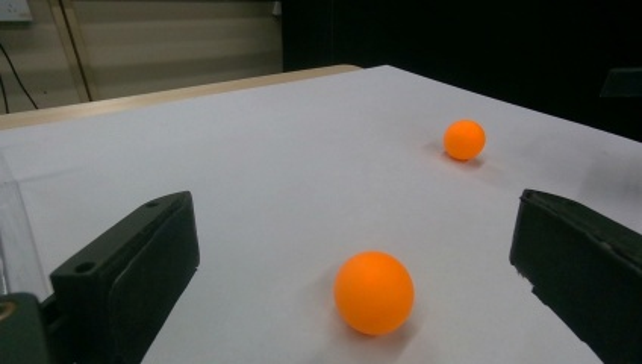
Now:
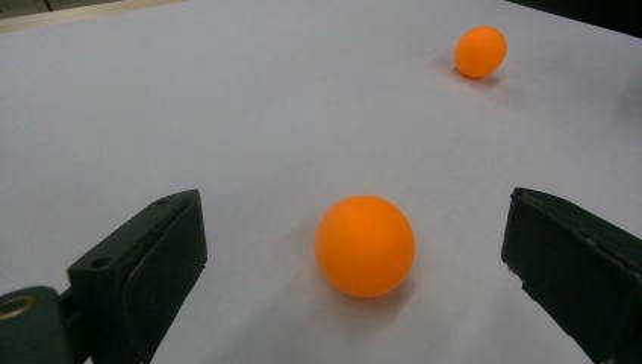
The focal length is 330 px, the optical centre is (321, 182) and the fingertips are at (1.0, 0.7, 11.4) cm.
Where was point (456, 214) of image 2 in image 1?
[450, 271]
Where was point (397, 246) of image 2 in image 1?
[401, 291]
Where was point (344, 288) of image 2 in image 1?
[357, 326]
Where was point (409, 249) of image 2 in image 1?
[410, 296]
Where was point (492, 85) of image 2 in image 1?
[477, 166]
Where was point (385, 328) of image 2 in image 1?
[391, 362]
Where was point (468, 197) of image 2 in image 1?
[460, 257]
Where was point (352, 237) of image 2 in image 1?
[365, 282]
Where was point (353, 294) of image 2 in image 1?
[365, 332]
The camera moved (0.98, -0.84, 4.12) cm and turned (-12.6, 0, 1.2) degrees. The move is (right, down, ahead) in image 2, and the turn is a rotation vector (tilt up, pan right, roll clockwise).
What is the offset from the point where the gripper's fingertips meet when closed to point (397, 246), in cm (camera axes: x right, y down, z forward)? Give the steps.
In image 1: (401, 291)
Lens distortion: small
Corrected for the turn = (401, 291) rotated by (12.6, 0, -1.2) degrees = (399, 213)
Shift in y = 213 - 246 = -33 px
Pixels from centre = 213 - 182 = 31 px
Depth = (focal length * move down - pixels from centre * move ahead) / shift = (330 * (-0.84) - 31 * 4.12) / (-33) = (-277.2 - 127.72) / (-33) = -404.92 / (-33) = 12.3 cm
Right of the camera = (x - centre x) * depth / focal length = (397 - 321) * 12.3 / 330 = 2.8 cm
Down from the camera = (y - centre y) * depth / focal length = (246 - 182) * 12.3 / 330 = 2.4 cm
Offset = (right, down, depth) - fingertips = (2.8, 2.4, 12.3) - (1.0, 0.7, 11.4) = (1.8, 1.7, 0.9) cm
Between the fingers? no
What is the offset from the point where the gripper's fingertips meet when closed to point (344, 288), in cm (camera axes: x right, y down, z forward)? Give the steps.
In image 1: (357, 326)
Lens distortion: small
Corrected for the turn = (357, 326) rotated by (12.6, 0, -1.2) degrees = (357, 245)
Shift in y = 245 - 288 = -43 px
Pixels from centre = 245 - 182 = 63 px
Depth = (focal length * move down - pixels from centre * move ahead) / shift = (330 * (-0.84) - 63 * 4.12) / (-43) = (-277.2 - 259.56) / (-43) = -536.76 / (-43) = 12.5 cm
Right of the camera = (x - centre x) * depth / focal length = (344 - 321) * 12.5 / 330 = 0.9 cm
Down from the camera = (y - centre y) * depth / focal length = (288 - 182) * 12.5 / 330 = 4.0 cm
Offset = (right, down, depth) - fingertips = (0.9, 4.0, 12.5) - (1.0, 0.7, 11.4) = (-0.1, 3.3, 1.1) cm
Between the fingers? no
